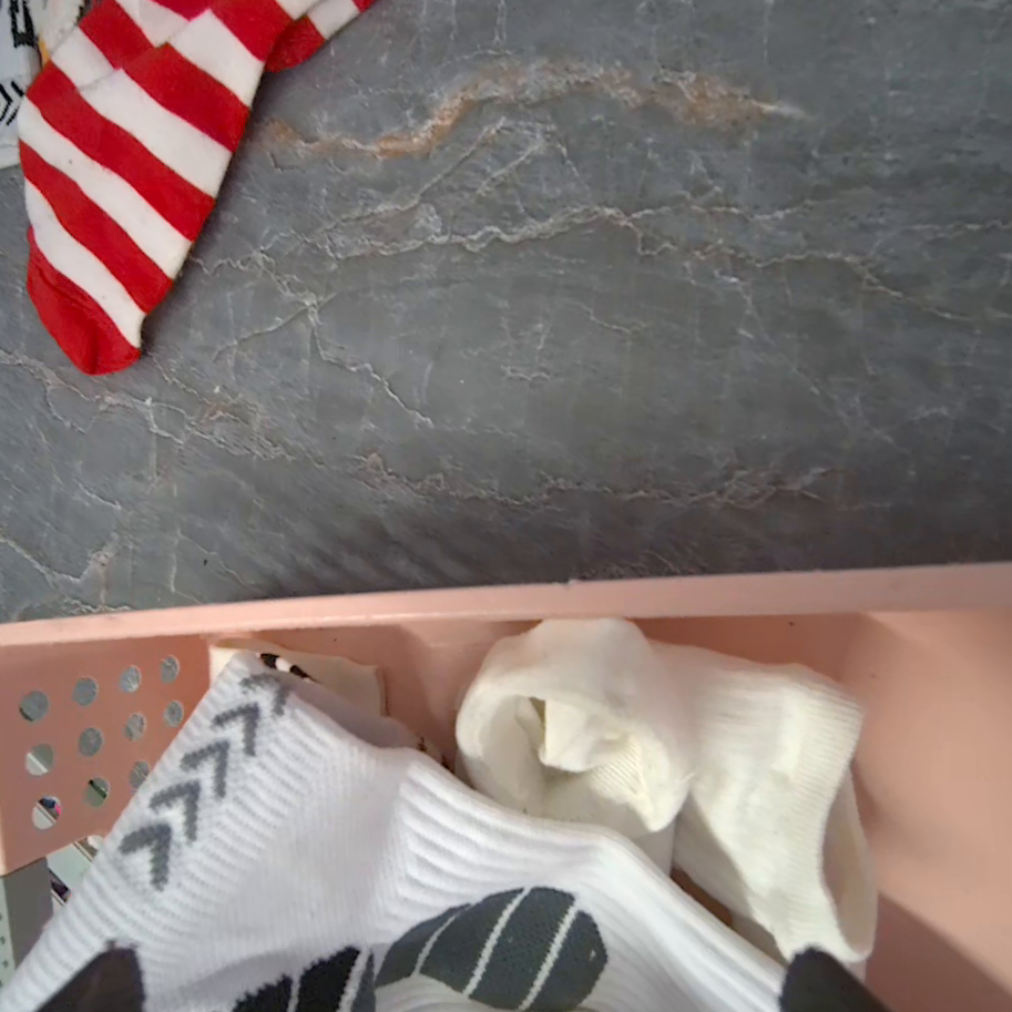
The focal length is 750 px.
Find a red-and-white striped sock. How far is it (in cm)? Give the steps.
Position in the image: (134, 116)
Edges: (73, 32), (238, 142)
Size in pixels = √((238 − 73)² + (142 − 32)²) = 198 px
True size ≈ 6.7 cm
Depth = focal length × true size / size in pixels = 750 × 6.7 / 198 = 25.4 cm
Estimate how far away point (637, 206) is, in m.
0.20
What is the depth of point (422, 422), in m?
0.23
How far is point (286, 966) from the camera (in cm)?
15.5
